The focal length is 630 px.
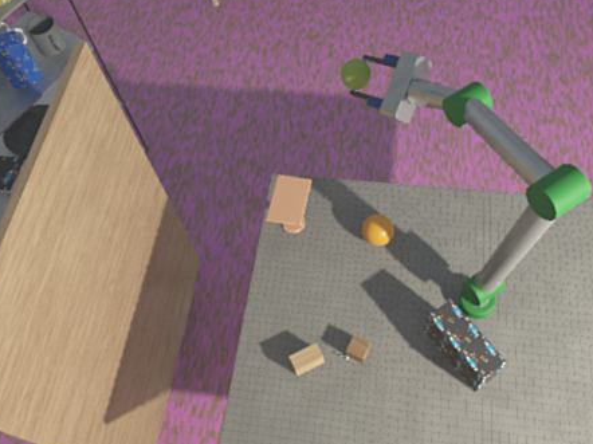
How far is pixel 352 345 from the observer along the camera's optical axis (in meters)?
1.386

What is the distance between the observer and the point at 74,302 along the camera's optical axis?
1386 mm

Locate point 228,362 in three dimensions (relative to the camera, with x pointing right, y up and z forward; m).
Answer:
(-0.225, -0.468, 2.120)

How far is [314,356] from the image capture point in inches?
54.16

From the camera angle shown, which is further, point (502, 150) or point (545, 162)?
point (502, 150)

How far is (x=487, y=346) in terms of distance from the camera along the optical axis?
1.294m

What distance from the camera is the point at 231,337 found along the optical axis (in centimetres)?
216.0

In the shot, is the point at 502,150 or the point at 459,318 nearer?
the point at 502,150

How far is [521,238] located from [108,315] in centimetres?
100.3

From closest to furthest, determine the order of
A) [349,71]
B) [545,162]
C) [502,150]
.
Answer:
[545,162] → [502,150] → [349,71]

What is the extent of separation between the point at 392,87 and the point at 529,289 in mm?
584

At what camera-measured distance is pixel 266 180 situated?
8.004 ft

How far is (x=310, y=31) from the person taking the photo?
278.4 cm

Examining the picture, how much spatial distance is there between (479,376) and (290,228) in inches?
22.24

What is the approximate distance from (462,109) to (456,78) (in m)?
1.574

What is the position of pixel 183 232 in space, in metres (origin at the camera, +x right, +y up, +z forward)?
(-0.371, -0.035, 2.069)

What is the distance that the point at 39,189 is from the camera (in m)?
1.201
